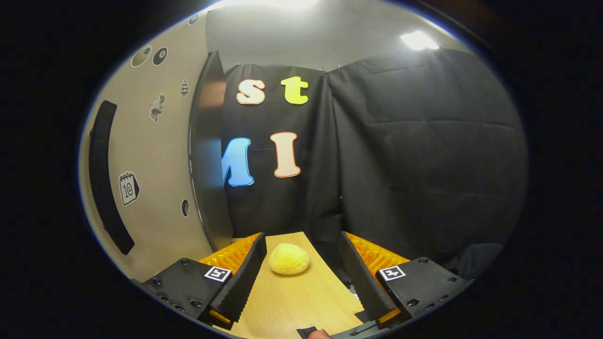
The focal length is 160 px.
[request] Of the spot at pixel <265, 280> and the spot at pixel <208, 234>, which lies nearer to the camera?
[reply] The spot at pixel <208, 234>
[request] What's the distance to the spot at pixel <269, 75> from the camera position?
[reply] 32.7 inches
[request] Judging by depth only, is the spot at pixel <356, 231> nearer to the viewer than the spot at pixel <396, 265>? Yes or no?
[reply] No
[request] Not the pixel distance, the real one: how far is the spot at pixel <265, 280> from the spot at pixel <300, 171>?
[reply] 27.5 inches
